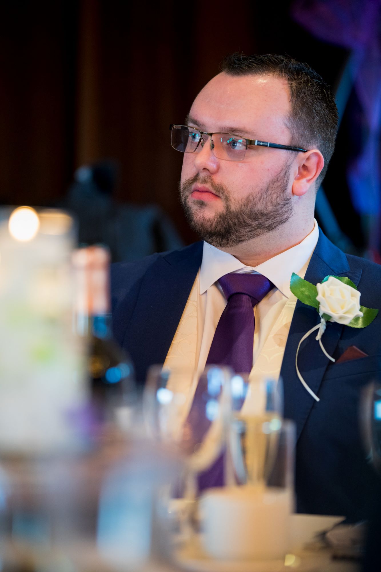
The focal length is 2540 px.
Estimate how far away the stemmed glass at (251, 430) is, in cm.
226.5
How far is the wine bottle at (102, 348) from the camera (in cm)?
227.2
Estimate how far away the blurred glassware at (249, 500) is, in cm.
216.7
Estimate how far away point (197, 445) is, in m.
2.28
